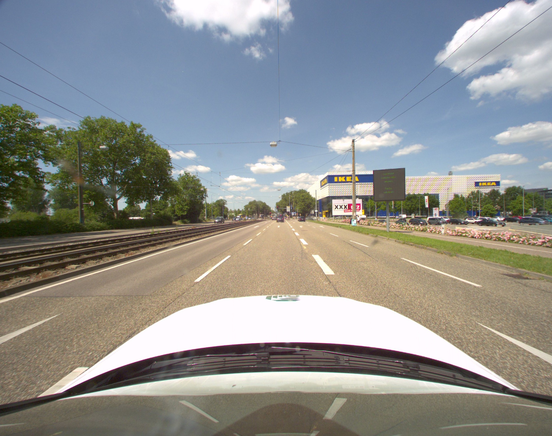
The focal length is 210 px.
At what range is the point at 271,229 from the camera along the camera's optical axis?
976 inches

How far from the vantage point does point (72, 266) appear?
6.59m

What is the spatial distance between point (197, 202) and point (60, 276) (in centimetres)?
5659

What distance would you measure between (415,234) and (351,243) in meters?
7.80

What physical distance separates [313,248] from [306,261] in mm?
2677

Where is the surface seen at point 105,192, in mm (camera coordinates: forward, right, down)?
(32862, -27661, -3803)

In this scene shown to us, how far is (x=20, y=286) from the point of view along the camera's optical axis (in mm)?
4411

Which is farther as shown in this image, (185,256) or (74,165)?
(74,165)

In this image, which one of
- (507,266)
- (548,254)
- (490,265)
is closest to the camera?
(507,266)

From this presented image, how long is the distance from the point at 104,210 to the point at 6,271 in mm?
35780

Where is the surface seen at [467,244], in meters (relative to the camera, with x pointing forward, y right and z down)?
(9.77, 8.89, 1.29)

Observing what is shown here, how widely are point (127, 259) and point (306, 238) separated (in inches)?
386

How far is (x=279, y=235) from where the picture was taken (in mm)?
16969

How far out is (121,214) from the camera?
3405 cm

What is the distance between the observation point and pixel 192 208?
62777 mm

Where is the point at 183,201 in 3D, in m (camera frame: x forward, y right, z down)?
(57.80, -27.12, -4.15)

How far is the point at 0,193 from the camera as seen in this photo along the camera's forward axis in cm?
1794

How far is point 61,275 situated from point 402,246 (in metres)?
12.9

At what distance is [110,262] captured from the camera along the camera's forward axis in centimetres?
670

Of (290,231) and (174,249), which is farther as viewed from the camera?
(290,231)

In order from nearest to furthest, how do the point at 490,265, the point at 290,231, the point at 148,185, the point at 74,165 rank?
the point at 490,265 < the point at 290,231 < the point at 74,165 < the point at 148,185

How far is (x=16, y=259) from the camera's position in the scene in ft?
25.6

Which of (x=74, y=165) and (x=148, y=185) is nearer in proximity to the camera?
(x=74, y=165)
